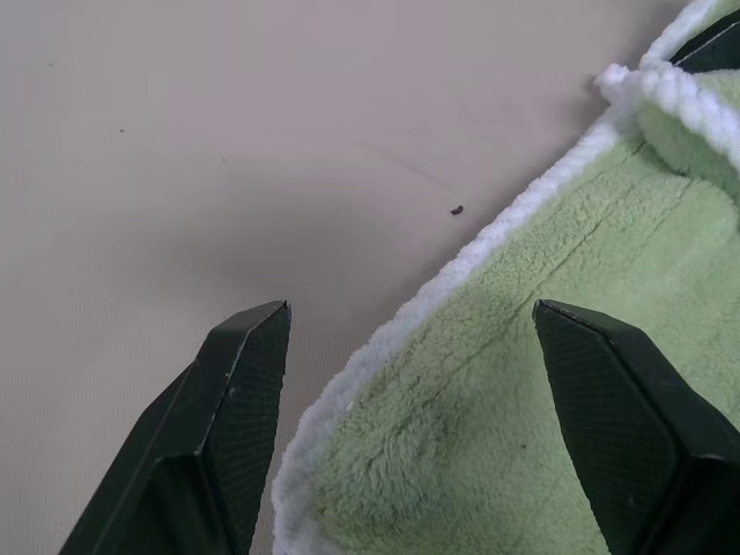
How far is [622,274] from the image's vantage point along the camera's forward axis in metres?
0.124

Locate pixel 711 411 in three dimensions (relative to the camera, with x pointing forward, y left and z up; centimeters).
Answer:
(6.1, -4.6, -1.8)

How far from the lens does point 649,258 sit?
12.6cm

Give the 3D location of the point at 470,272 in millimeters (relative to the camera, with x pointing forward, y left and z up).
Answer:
(118, -26, 2)

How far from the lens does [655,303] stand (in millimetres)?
124

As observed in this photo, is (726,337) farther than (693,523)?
Yes

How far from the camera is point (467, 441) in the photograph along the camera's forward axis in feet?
0.335

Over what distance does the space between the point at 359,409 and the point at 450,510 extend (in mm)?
29

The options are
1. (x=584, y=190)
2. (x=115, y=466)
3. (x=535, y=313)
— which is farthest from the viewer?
(x=584, y=190)

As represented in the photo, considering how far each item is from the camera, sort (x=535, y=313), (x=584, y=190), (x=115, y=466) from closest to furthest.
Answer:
1. (x=115, y=466)
2. (x=535, y=313)
3. (x=584, y=190)

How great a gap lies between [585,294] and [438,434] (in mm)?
55

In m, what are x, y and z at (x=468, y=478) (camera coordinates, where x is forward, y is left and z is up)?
(0.099, -0.022, -0.044)

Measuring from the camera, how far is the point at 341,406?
10.0 centimetres

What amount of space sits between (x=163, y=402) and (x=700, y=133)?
0.501 feet

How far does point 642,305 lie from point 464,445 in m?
0.065

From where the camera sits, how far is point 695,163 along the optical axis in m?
0.134

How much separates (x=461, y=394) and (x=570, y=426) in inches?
1.02

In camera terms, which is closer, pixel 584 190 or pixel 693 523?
pixel 693 523

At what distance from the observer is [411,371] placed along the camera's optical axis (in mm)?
104

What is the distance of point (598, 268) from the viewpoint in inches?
4.81

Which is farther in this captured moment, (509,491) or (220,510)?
(509,491)

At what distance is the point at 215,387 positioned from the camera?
6.5 cm
